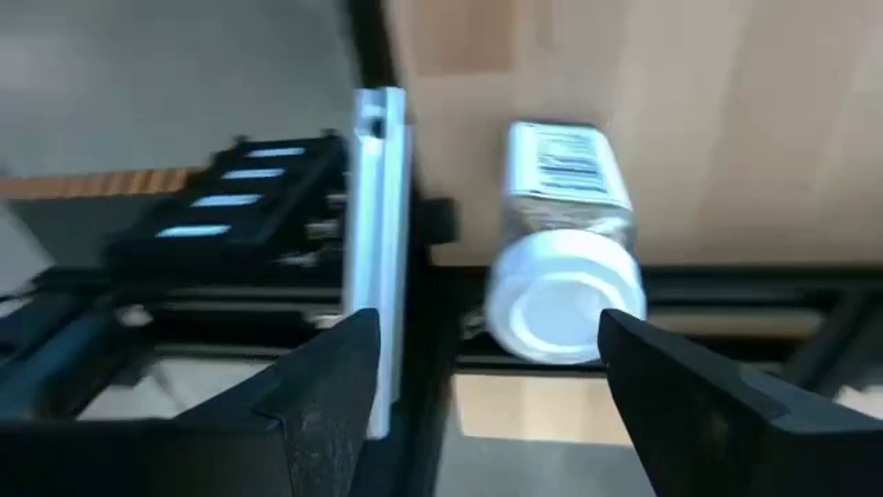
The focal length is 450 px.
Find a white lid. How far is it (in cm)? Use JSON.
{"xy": [566, 276], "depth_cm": 13.2}
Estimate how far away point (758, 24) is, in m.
0.174
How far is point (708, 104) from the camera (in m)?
0.195
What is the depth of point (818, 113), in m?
0.190
